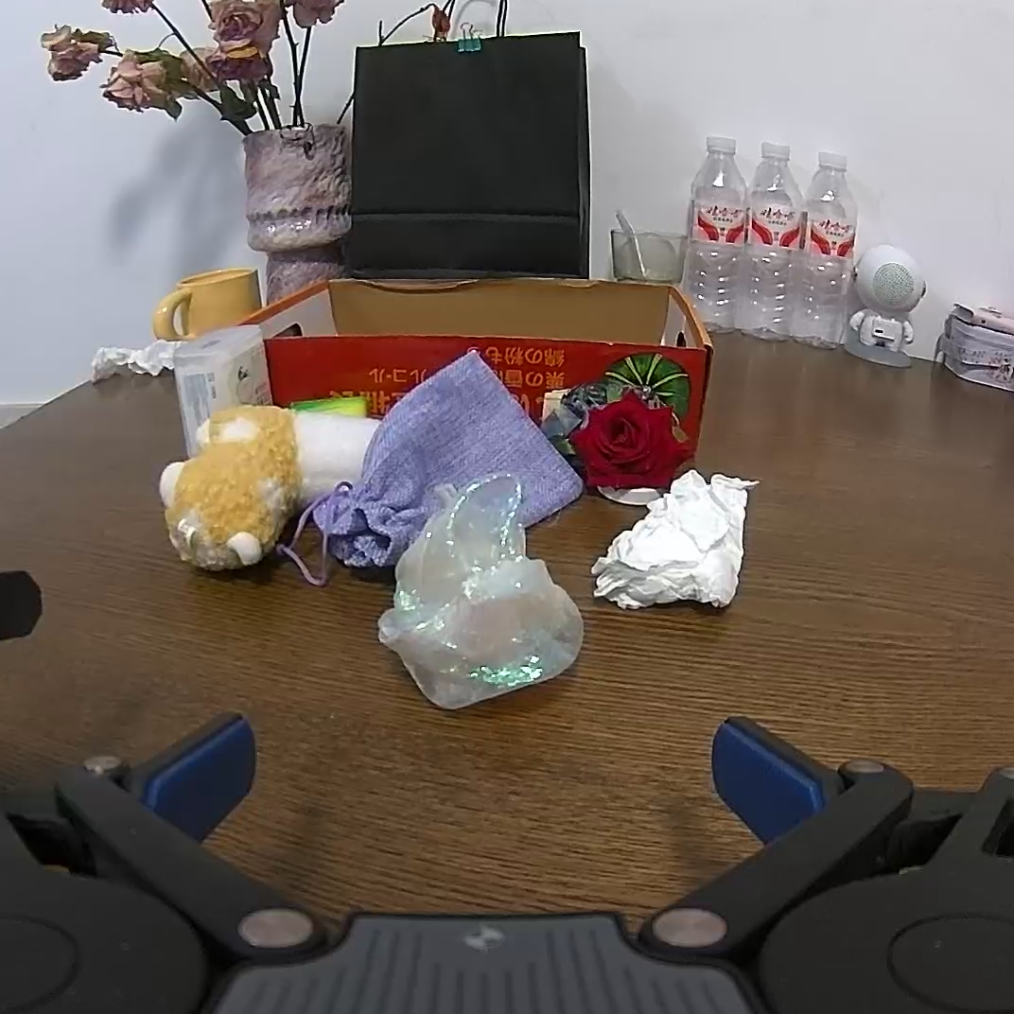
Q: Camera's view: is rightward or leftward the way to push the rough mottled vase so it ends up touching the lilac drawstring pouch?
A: rightward
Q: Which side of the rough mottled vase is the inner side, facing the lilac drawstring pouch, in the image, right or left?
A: right
